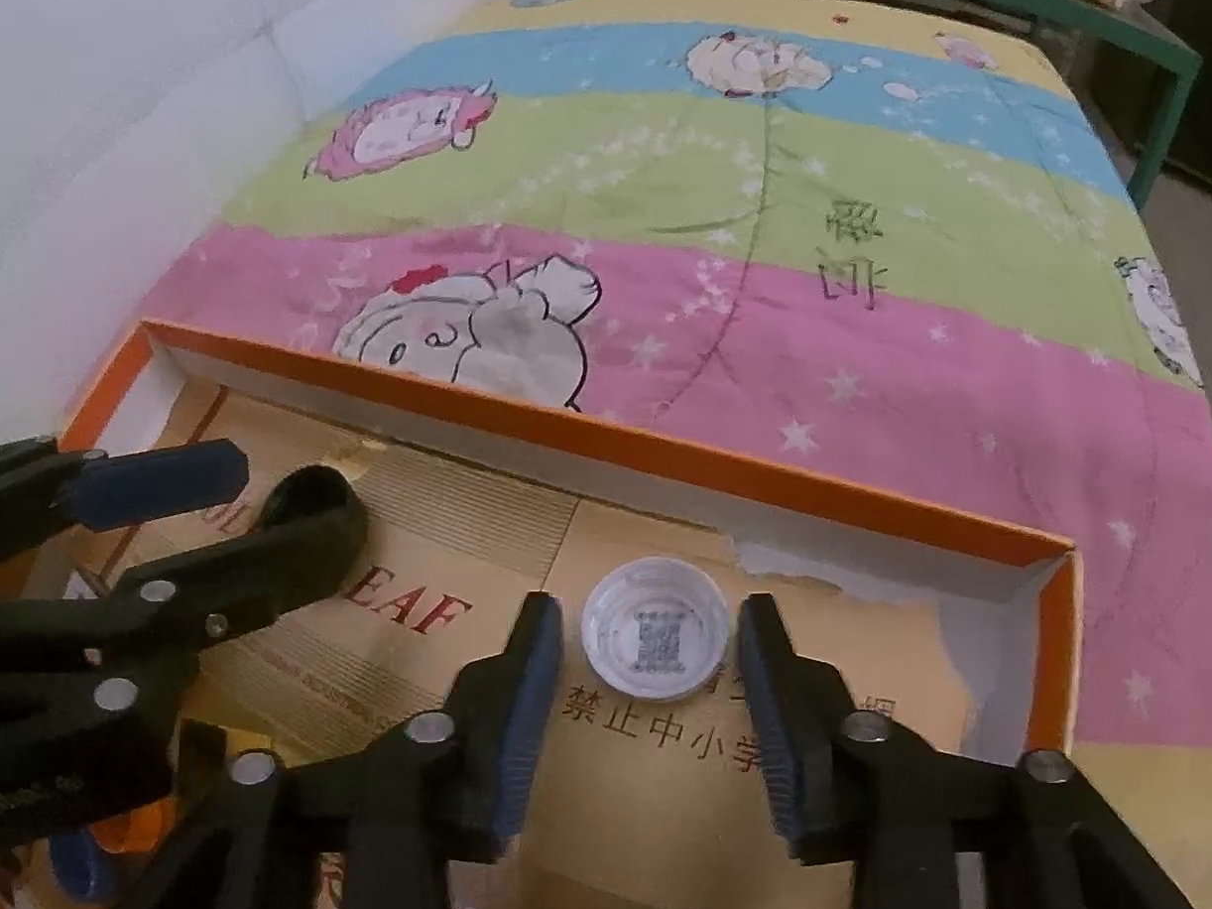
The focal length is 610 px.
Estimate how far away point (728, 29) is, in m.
0.334
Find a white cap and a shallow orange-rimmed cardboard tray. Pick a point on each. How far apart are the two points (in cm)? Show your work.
White cap: pixel (657, 624), depth ≈ 12.9 cm
Shallow orange-rimmed cardboard tray: pixel (949, 615), depth ≈ 12.3 cm
Gap in the image plane ≈ 6.6 cm
Depth gap = 12.9 − 12.3 = 0.6 cm
Straight-line distance = √(gap in the image plane² + depth gap²) = √(6.6² + 0.6²) = 6.6 cm
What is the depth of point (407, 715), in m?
0.123
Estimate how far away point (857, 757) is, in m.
0.069
